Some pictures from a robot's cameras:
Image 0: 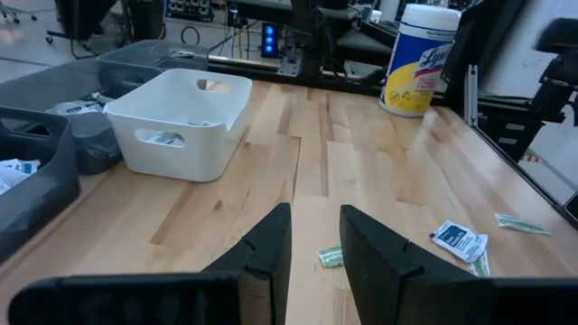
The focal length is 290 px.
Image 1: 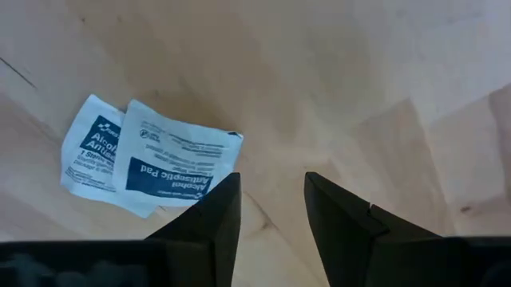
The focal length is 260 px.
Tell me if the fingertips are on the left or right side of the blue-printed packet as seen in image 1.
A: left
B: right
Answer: B: right
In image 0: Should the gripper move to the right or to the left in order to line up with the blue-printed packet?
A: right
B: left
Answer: A: right
